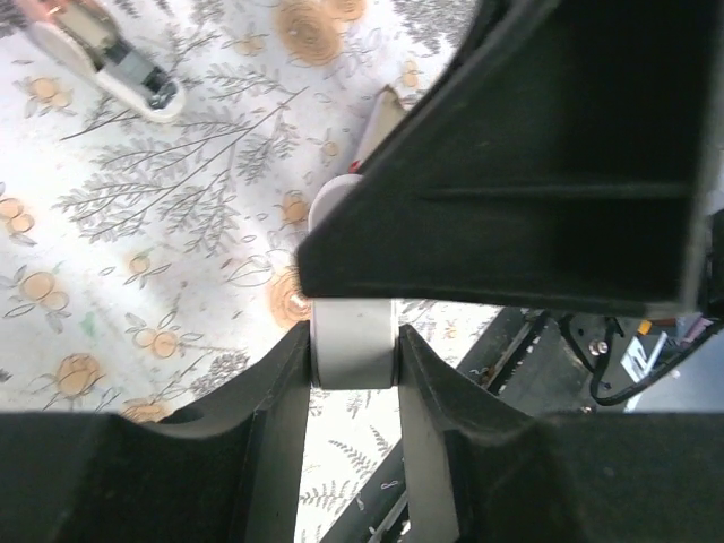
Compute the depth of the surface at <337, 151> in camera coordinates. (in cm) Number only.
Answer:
28.1
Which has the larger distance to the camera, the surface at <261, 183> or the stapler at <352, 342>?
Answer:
surface at <261, 183>
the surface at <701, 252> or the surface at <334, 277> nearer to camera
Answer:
surface at <701, 252>
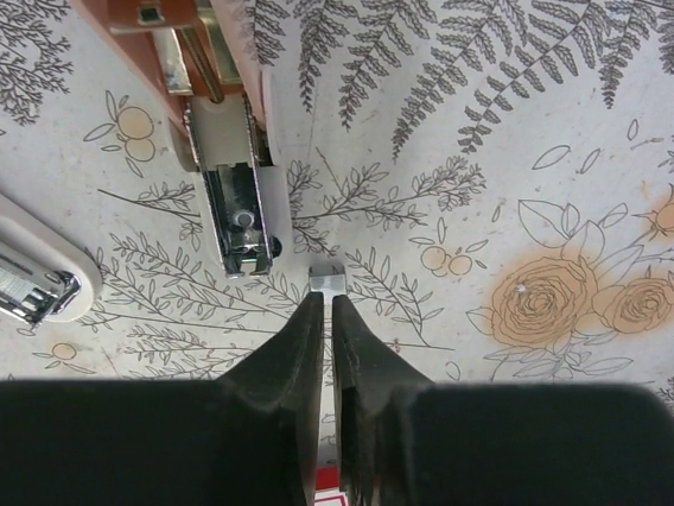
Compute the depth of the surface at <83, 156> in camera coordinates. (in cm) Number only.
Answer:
13.7
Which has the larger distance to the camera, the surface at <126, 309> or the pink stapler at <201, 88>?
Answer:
surface at <126, 309>
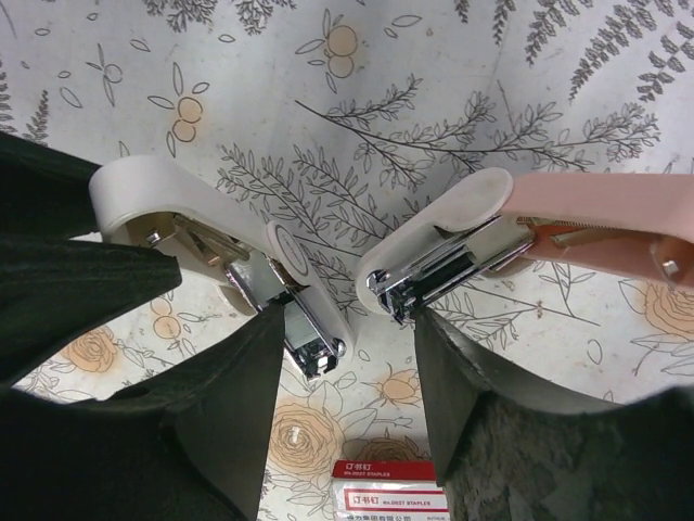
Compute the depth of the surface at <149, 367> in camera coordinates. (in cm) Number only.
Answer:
19.2
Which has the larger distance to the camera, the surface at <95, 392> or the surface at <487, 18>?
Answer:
surface at <95, 392>
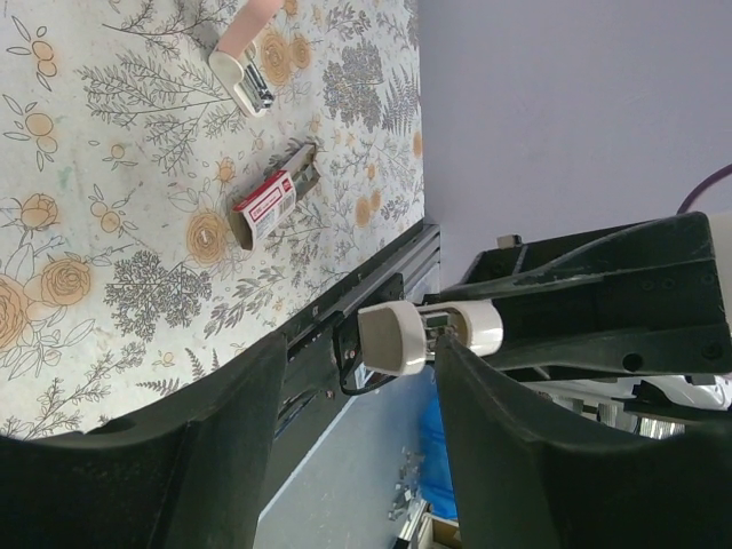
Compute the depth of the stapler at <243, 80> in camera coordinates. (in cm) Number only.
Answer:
33.5
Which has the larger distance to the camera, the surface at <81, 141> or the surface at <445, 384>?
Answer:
surface at <81, 141>
